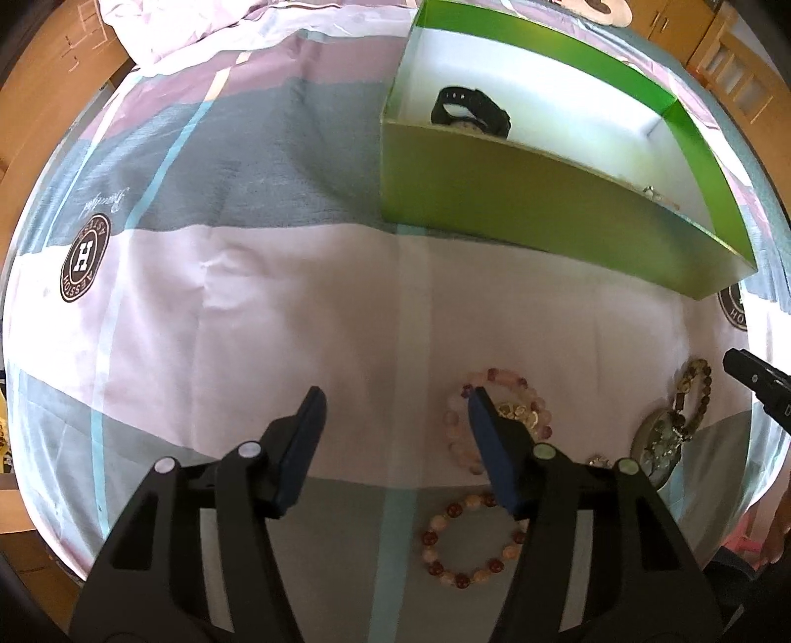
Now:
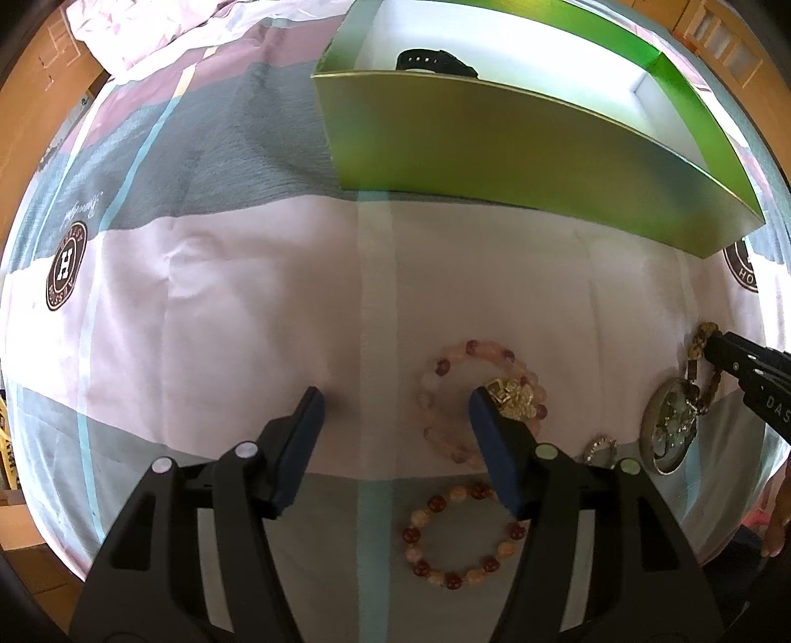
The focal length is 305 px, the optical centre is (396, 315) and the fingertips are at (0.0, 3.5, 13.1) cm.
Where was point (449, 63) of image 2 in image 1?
[483, 103]
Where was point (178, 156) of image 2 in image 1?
[214, 164]
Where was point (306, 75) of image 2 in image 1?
[343, 97]
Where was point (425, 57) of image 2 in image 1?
[462, 94]
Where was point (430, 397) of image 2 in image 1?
[455, 416]
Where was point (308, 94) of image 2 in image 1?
[348, 118]
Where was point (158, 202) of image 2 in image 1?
[194, 209]
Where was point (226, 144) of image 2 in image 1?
[267, 160]
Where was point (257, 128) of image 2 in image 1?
[299, 147]
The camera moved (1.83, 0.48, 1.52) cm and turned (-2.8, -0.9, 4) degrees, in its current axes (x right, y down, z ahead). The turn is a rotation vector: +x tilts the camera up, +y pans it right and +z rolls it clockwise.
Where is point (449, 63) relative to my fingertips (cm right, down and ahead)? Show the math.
In image 1: (483, 103)
Lens distortion: too large to triangulate
Estimated depth ≈ 15.0 cm
Right of the camera ≈ 3.6 cm
Down from the camera ≈ -16.9 cm
Offset = (right, down, depth) − fingertips = (3.6, -16.9, 15.0) − (0.0, 3.5, 13.1) = (3.6, -20.4, 1.9) cm
Between the fingers? no
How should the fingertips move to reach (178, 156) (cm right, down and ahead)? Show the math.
In image 1: (214, 164)
Lens distortion: too large to triangulate
Estimated depth ≈ 15.3 cm
Right of the camera ≈ -15.6 cm
Down from the camera ≈ -11.3 cm
Offset = (right, down, depth) − fingertips = (-15.6, -11.3, 15.3) − (0.0, 3.5, 13.1) = (-15.6, -14.8, 2.2) cm
Between the fingers? no
